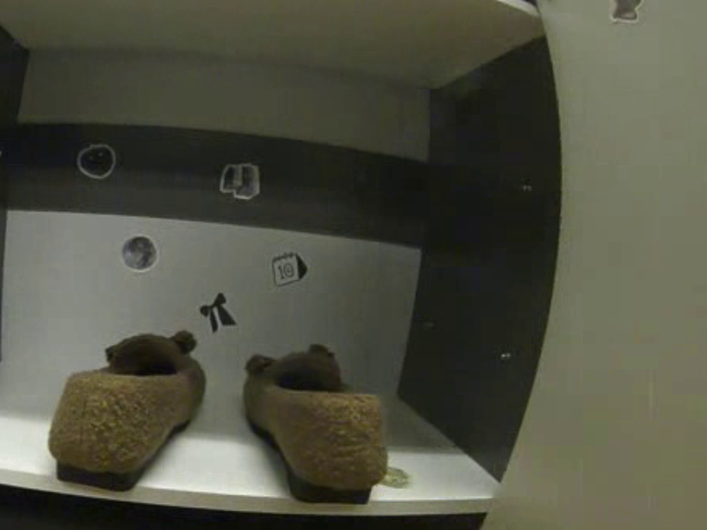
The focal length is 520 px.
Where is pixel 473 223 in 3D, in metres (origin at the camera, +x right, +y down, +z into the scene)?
(0.133, -0.054, 0.546)

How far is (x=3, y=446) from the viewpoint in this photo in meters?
0.305

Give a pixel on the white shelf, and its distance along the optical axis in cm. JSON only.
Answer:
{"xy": [191, 467], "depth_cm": 35.0}

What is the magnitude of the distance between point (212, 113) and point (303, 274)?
24.3 cm

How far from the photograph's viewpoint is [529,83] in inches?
18.04

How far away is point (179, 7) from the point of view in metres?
0.431

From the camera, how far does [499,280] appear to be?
0.485 m

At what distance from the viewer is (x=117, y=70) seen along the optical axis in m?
0.536

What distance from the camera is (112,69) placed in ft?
1.752

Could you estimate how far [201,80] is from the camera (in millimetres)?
571

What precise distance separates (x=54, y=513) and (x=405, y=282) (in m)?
0.550

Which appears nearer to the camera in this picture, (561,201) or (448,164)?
(561,201)

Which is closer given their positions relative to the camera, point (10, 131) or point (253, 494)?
point (253, 494)

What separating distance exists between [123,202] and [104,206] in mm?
22

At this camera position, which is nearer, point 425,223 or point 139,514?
point 139,514

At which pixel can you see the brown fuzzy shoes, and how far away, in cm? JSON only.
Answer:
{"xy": [128, 414], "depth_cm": 29.7}

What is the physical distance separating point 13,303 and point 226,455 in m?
0.328

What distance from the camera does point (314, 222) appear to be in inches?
23.90

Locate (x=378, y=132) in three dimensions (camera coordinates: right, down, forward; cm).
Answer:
(4.2, -19.3, 64.5)
